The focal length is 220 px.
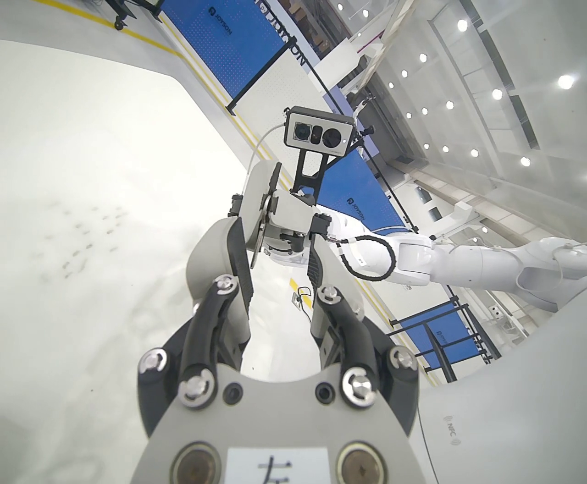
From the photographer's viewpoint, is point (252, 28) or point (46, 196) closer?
point (46, 196)

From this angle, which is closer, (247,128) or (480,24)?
(247,128)

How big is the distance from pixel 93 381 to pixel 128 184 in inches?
9.29

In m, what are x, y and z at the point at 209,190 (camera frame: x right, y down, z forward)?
(-0.155, -0.105, 0.448)

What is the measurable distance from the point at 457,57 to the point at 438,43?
503mm

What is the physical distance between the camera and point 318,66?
4969mm

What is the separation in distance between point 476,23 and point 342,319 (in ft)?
18.987

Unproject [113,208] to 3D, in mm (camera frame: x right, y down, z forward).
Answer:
(-210, -41, 261)

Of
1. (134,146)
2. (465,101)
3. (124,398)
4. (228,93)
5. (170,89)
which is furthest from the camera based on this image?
(465,101)

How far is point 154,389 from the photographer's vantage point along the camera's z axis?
0.061 meters

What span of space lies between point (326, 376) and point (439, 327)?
3.802 m

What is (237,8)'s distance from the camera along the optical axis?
7.081ft

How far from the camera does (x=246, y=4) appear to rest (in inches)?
83.66

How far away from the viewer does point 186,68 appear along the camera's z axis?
2364mm

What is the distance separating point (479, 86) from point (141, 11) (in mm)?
5700

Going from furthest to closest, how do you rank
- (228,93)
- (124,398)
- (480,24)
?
(480,24)
(228,93)
(124,398)

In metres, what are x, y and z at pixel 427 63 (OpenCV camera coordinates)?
(3.208, -4.029, 4.632)

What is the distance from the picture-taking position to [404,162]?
259.93 inches

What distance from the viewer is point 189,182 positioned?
1.337ft

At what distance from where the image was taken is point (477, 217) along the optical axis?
5285mm

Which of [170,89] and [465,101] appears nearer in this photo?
[170,89]

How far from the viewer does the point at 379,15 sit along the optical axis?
13.727ft

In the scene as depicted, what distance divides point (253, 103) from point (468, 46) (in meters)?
4.317
